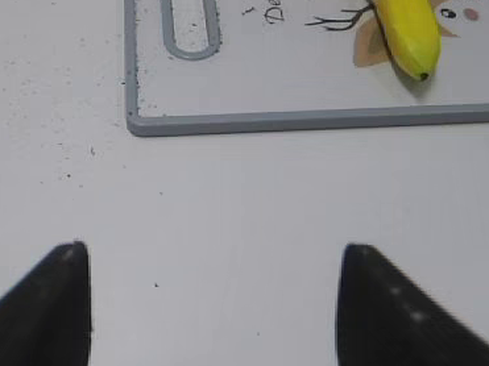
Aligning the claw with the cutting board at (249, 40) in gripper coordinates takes 0.030 m to the right and 0.035 m down.
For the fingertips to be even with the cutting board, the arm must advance 0.351 m.
